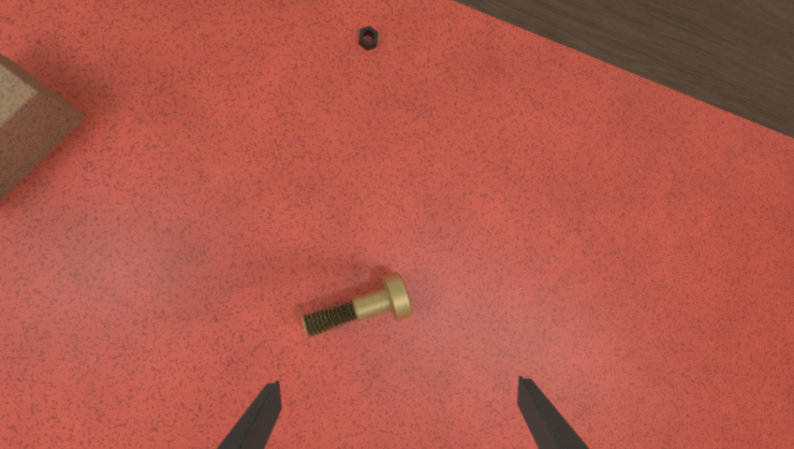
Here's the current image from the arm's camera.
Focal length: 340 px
Vertical TCP aim correction toward the nut at x=371, y=34 (wrist cam) - Up
TCP-closest the point at x=202, y=329 or the bolt at x=363, y=307 - The bolt at x=363, y=307
alignment offset from the gripper axis to the point at x=723, y=436 - Right by 34 centimeters, down by 19 centimeters
side offset from the fingertips to the nut at x=371, y=34 - Left by 2 centimeters
side shift to align with the point at x=644, y=363 - Right by 25 centimeters
